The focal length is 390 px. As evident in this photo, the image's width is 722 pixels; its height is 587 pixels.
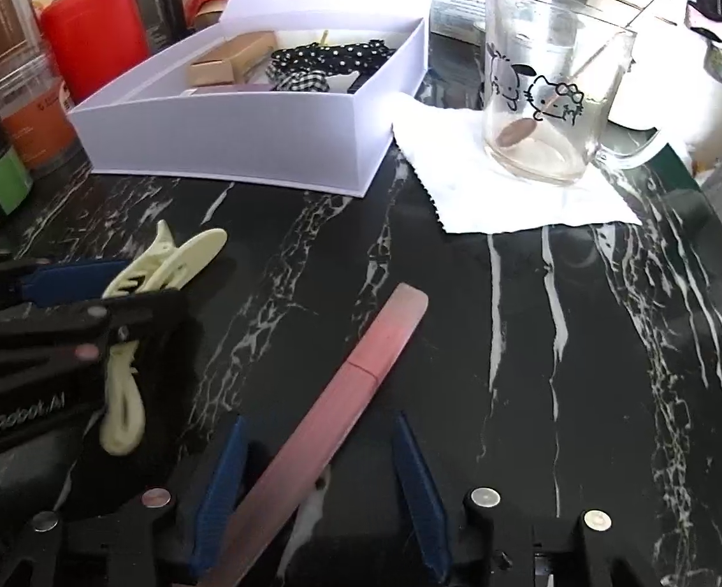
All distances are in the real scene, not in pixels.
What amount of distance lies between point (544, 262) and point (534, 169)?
6.5 cm

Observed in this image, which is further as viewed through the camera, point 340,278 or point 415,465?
point 340,278

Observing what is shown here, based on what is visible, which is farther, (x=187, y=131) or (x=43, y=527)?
(x=187, y=131)

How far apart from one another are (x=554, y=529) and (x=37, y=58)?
428mm

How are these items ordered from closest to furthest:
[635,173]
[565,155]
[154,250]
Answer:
[154,250]
[565,155]
[635,173]

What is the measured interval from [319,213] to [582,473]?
0.551ft

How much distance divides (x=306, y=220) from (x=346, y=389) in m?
0.10

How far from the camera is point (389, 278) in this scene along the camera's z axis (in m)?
0.17

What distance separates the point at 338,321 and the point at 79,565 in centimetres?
12.5

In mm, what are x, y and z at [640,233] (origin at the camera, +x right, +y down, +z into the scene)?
(169, -38, 192)

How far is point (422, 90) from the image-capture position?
305 millimetres

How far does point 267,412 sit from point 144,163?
202mm

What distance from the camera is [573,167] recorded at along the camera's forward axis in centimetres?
19.6

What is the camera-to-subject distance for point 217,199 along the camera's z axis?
0.21 metres

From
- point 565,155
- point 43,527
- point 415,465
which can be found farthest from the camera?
point 565,155

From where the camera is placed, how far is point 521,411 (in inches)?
5.13

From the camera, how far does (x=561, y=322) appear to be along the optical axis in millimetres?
154

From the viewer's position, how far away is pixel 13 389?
0.205 ft

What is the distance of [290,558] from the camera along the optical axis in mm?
100

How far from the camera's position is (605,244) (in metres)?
0.18

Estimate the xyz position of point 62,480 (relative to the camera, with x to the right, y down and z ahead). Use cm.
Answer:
(-11.8, 7.4, 10.9)

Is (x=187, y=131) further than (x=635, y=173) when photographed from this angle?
No

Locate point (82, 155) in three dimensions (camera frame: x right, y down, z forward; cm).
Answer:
(-25.0, -13.2, 27.8)
